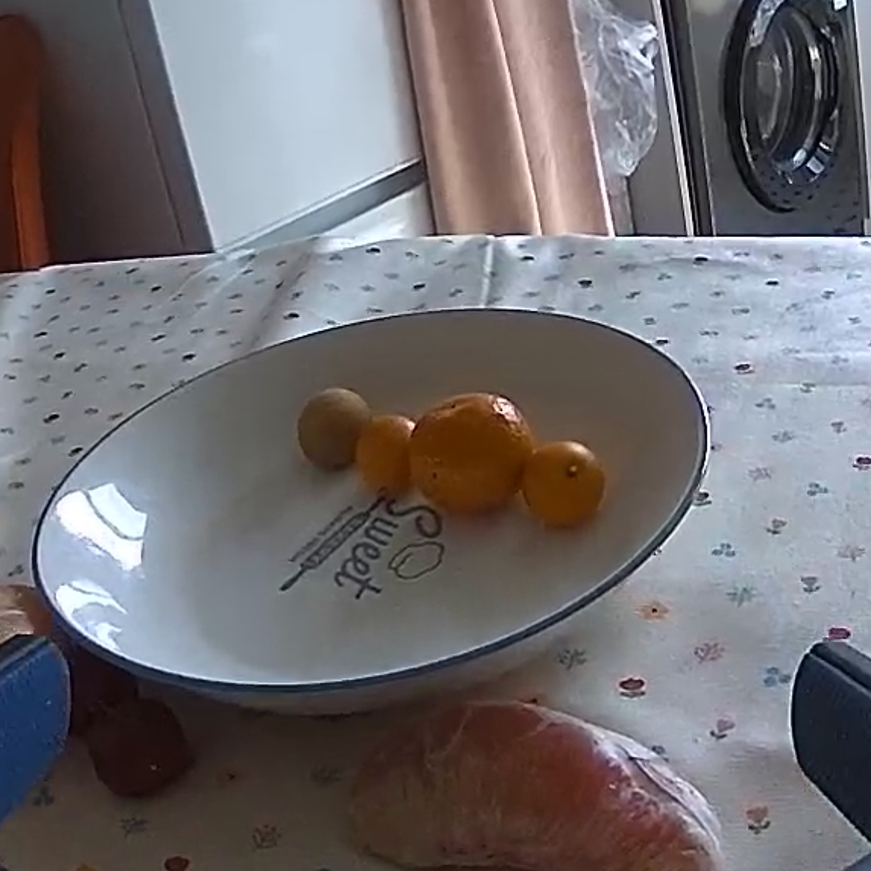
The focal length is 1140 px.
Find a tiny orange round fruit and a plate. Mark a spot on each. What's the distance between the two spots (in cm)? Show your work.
Tiny orange round fruit: at (471, 445), depth ≈ 34.9 cm
Plate: at (252, 575), depth ≈ 35.5 cm
Gap across the image ≈ 8.1 cm
Depth gap = 35.5 - 34.9 = 0.6 cm
Total distance = √(gap across the image² + depth gap²) = √(8.1² + 0.6²) = 8.1 cm
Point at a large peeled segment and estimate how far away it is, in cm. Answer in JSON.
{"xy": [522, 788], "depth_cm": 23.8}
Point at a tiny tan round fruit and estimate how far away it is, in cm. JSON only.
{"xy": [336, 418], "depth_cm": 39.9}
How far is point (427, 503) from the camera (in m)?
0.374
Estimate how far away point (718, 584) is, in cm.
31.4
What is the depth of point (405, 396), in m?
0.415
